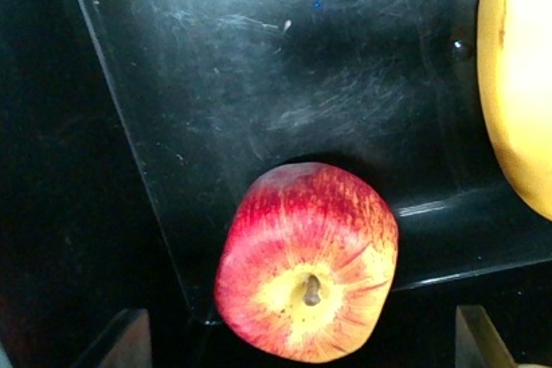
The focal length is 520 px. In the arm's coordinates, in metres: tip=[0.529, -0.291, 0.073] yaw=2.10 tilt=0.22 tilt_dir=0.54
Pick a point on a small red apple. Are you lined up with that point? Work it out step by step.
Small red apple: at (308, 262)
Going straight down, the gripper lands at: (308, 281)
Error right in the image ≈ 0.000 m
Error up in the image ≈ 0.009 m
Image right, in the arm's axes = (cos(yaw), sin(yaw)) = (cos(2.10), sin(2.10)) = (-0.505, 0.863)
Image up, in the arm's axes = (-sin(yaw), cos(yaw)) = (-0.863, -0.505)
Move = error right * image right + error up * image up = 0.000 * (-0.505, 0.863) + 0.009 * (-0.863, -0.505) = (-0.008, -0.005) m
New position = tip + move = (0.529, -0.291) + (-0.008, -0.005) = (0.521, -0.296) m
Length of the move = sqrt((-0.008)^2 + (-0.005)^2) = 0.009 m
Lined up (within 0.02 m)? 0.009 < 0.02, so yes
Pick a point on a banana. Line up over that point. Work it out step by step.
Banana: at (549, 36)
Going straight down, the gripper lands at: (308, 281)
Error right in the image ≈ 0.087 m
Error up in the image ≈ 0.081 m
Image right, in the arm's axes = (cos(yaw), sin(yaw)) = (cos(2.10), sin(2.10)) = (-0.505, 0.863)
Image up, in the arm's axes = (-sin(yaw), cos(yaw)) = (-0.863, -0.505)
Move = error right * image right + error up * image up = 0.087 * (-0.505, 0.863) + 0.081 * (-0.863, -0.505) = (-0.114, 0.034) m
New position = tip + move = (0.529, -0.291) + (-0.114, 0.034) = (0.415, -0.257) m
Length of the move = sqrt((-0.114)^2 + 0.034^2) = 0.119 m
Lined up already (within 0.02 m)? 0.119 >= 0.02, so no
